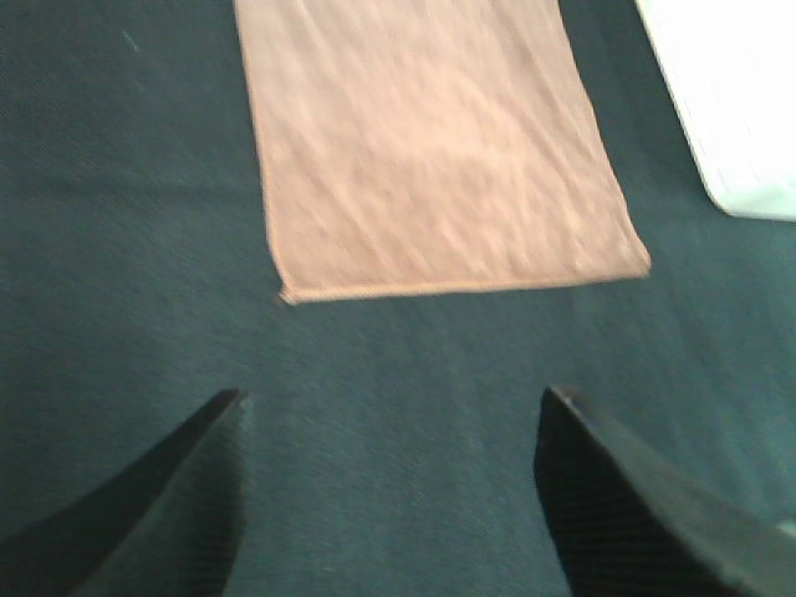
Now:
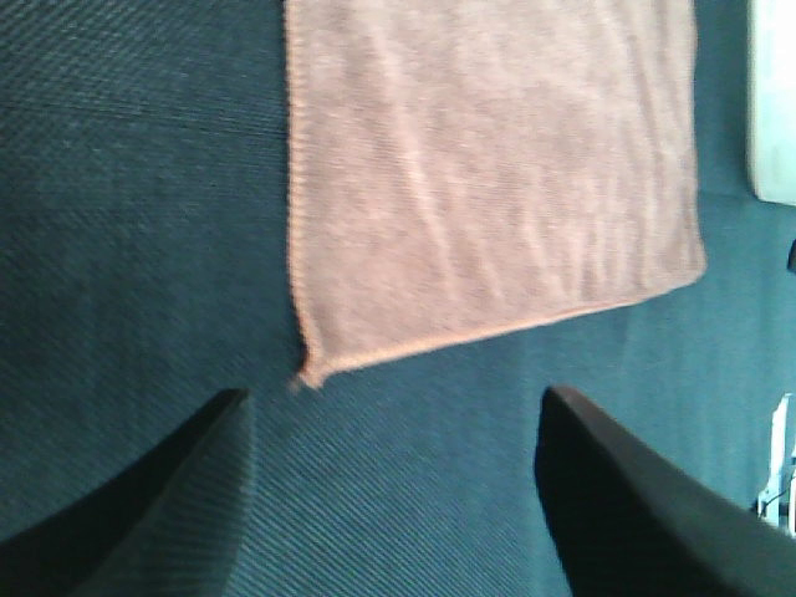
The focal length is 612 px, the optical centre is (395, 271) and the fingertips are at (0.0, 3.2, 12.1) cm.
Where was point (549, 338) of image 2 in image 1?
[482, 300]
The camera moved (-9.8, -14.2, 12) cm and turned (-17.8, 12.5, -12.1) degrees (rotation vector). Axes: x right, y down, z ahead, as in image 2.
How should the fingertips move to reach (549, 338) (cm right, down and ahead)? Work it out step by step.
In image 1: (482, 300)
Lens distortion: small
With the camera's turn undone = (482, 300) rotated by (17.8, -12.5, 12.1) degrees = (361, 111)
Parallax in y = 111 - 338 = -227 px
Pixels from centre = 111 - 271 = -160 px
Depth = (focal length * move down - pixels from centre * move ahead) / parallax = (612 * (-14.2) - (-160) * 12) / (-227) = (-8690.4 - (-1920)) / (-227) = -6770.4 / (-227) = 29.8 cm
Right of the camera = (x - centre x) * depth / focal length = (549 - 395) * 29.8 / 612 = 7.5 cm
Down from the camera = (y - centre y) * depth / focal length = (338 - 271) * 29.8 / 612 = 3.3 cm
From the fingertips = (right, down, depth) - fingertips = (7.5, 3.3, 29.8) - (0.0, 3.2, 12.1) = (7.5, 0.1, 17.7) cm
If I closed now, would that point be between the fingertips? no
